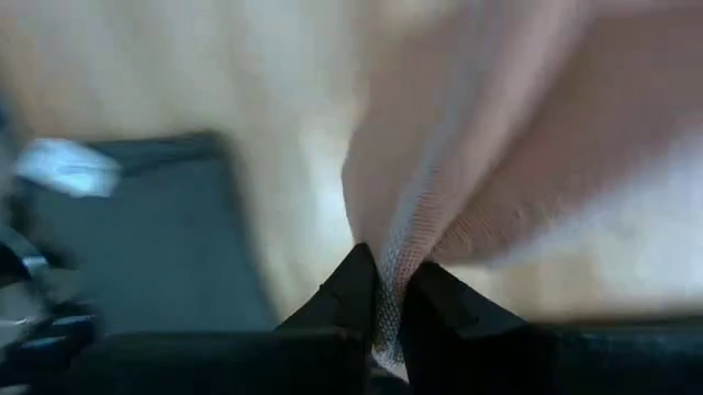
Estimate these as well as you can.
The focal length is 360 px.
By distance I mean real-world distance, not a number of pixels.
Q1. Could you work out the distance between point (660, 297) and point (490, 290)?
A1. about 5.3 in

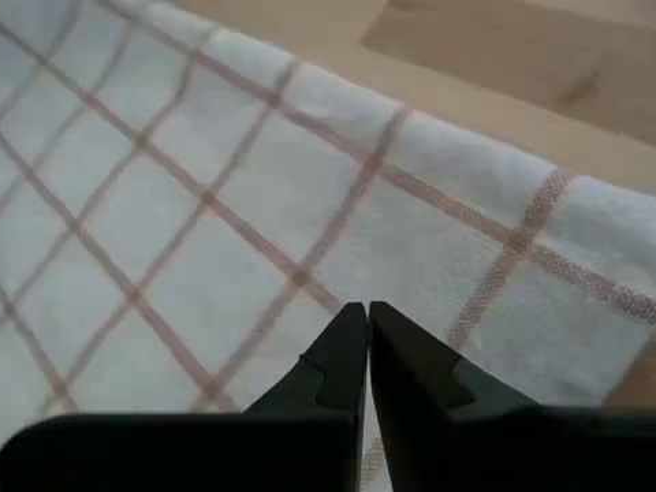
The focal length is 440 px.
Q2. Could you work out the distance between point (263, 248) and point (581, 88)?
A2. about 5.5 in

